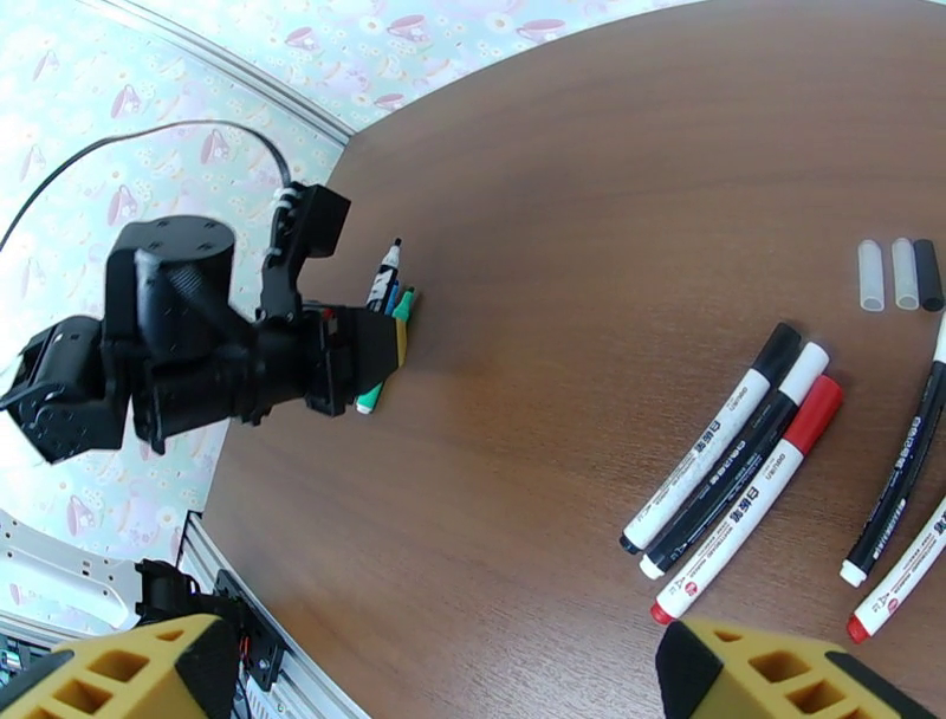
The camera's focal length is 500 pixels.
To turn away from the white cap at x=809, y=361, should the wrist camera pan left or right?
Left
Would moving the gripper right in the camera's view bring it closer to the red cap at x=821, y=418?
Yes
